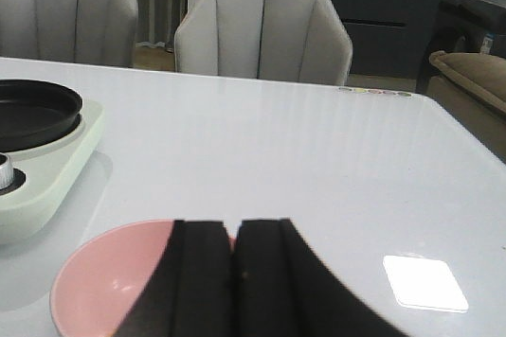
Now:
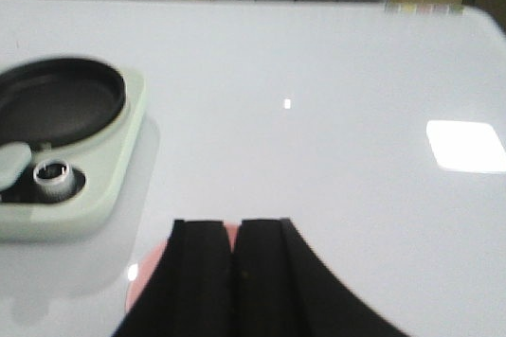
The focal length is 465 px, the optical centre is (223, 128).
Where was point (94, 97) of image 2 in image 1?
[47, 118]
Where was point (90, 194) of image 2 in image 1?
[29, 190]
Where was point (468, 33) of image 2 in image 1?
[417, 108]
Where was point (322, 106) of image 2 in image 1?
[282, 152]
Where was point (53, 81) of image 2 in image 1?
[5, 103]
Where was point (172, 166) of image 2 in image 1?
[124, 192]
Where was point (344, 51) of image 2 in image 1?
[303, 113]
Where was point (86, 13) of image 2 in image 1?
[50, 70]
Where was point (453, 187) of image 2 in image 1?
[415, 224]
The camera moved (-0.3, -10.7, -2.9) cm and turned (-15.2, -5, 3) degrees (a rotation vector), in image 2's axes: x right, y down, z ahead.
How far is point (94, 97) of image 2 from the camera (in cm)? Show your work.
In image 1: (47, 118)
Lens distortion: small
Without the rotation = (47, 118) rotated by (15.2, 5, -3) degrees = (83, 2)
Disparity in y = 2 - 97 = -95 px
Pixels from centre = 2 - 128 = -126 px
Depth = (focal length * move down - pixels from centre * move ahead) / disparity = (465 * (-10.7) - (-126) * (-2.9)) / (-95) = (-4975.5 - 365.4) / (-95) = -5340.9 / (-95) = 56.2 cm
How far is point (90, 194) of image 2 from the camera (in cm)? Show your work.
In image 1: (29, 190)
Lens distortion: small
Without the rotation = (29, 190) rotated by (15.2, 5, -3) degrees = (76, 75)
Disparity in y = 75 - 194 = -119 px
Pixels from centre = 75 - 128 = -53 px
Depth = (focal length * move down - pixels from centre * move ahead) / disparity = (465 * (-10.7) - (-53) * (-2.9)) / (-119) = (-4975.5 - 153.7) / (-119) = -5129.2 / (-119) = 43.1 cm
